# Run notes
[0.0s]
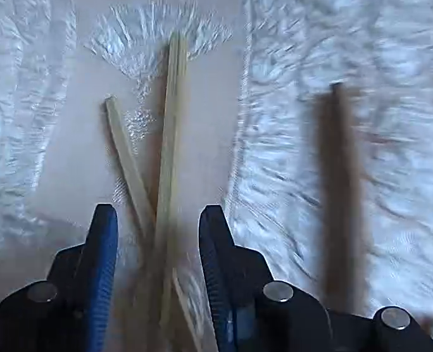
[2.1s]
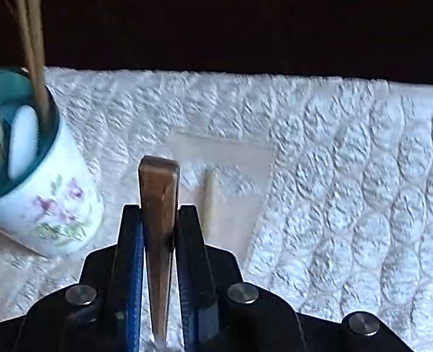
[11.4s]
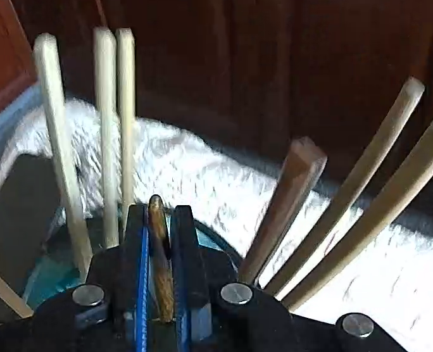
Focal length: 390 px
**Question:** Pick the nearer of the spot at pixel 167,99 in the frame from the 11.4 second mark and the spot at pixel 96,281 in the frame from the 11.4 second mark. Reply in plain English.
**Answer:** Weighing the spot at pixel 167,99 in the frame from the 11.4 second mark against the spot at pixel 96,281 in the frame from the 11.4 second mark for camera distance, the nearer is the spot at pixel 96,281 in the frame from the 11.4 second mark.

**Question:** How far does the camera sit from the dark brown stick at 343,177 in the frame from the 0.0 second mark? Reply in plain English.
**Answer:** Seen from the camera, the dark brown stick at 343,177 in the frame from the 0.0 second mark lies at a depth of 0.122 m.

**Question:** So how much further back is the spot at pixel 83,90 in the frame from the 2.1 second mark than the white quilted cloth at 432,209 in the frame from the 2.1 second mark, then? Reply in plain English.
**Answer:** From the viewpoint, the spot at pixel 83,90 in the frame from the 2.1 second mark is farther than the white quilted cloth at 432,209 in the frame from the 2.1 second mark by approximately 0.126 m.

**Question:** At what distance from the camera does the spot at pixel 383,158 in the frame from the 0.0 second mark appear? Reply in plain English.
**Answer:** The estimated depth of the spot at pixel 383,158 in the frame from the 0.0 second mark from the camera is 0.118 m.

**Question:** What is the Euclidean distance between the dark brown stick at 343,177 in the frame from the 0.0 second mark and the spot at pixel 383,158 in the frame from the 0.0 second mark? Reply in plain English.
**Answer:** The estimated distance from the spot at pixel 383,158 in the frame from the 0.0 second mark to the dark brown stick at 343,177 in the frame from the 0.0 second mark is 0.014 m.

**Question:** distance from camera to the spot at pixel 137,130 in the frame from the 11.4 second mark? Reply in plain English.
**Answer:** The distance between the lens and the spot at pixel 137,130 in the frame from the 11.4 second mark is 0.333 m.

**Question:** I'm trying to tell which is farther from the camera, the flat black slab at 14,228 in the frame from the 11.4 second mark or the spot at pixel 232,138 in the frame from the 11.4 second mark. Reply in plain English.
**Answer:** Depth comparison of the flat black slab at 14,228 in the frame from the 11.4 second mark and the spot at pixel 232,138 in the frame from the 11.4 second mark: the farther is the spot at pixel 232,138 in the frame from the 11.4 second mark.

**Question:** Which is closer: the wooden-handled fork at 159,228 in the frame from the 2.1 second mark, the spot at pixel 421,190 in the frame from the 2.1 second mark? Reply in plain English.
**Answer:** Of the wooden-handled fork at 159,228 in the frame from the 2.1 second mark and the spot at pixel 421,190 in the frame from the 2.1 second mark, nearest the camera position is the wooden-handled fork at 159,228 in the frame from the 2.1 second mark.

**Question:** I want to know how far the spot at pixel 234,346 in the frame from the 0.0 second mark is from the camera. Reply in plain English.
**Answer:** The spot at pixel 234,346 in the frame from the 0.0 second mark is at a depth of 0.075 m.

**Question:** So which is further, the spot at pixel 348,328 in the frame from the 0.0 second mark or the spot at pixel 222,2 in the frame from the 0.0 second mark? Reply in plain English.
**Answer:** Comparing the spot at pixel 348,328 in the frame from the 0.0 second mark with the spot at pixel 222,2 in the frame from the 0.0 second mark, the object at greater depth is the spot at pixel 222,2 in the frame from the 0.0 second mark.

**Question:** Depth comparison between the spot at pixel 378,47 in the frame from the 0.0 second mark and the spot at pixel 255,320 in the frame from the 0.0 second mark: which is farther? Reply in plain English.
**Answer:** Ranking the spot at pixel 378,47 in the frame from the 0.0 second mark and the spot at pixel 255,320 in the frame from the 0.0 second mark by depth, the farther comes out as the spot at pixel 378,47 in the frame from the 0.0 second mark.

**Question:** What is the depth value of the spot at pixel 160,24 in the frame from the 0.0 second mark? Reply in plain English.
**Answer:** The spot at pixel 160,24 in the frame from the 0.0 second mark has a depth from the camera of 0.157 m.

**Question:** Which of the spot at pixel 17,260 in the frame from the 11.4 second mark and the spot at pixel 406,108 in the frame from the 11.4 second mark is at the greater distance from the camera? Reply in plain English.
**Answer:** Between the spot at pixel 406,108 in the frame from the 11.4 second mark and the spot at pixel 17,260 in the frame from the 11.4 second mark, the one that lies farther from the camera is the spot at pixel 17,260 in the frame from the 11.4 second mark.

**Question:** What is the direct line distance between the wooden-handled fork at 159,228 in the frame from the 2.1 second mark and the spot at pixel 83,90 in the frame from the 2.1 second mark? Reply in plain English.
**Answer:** A string stretched from the wooden-handled fork at 159,228 in the frame from the 2.1 second mark to the spot at pixel 83,90 in the frame from the 2.1 second mark would measure 0.330 m.

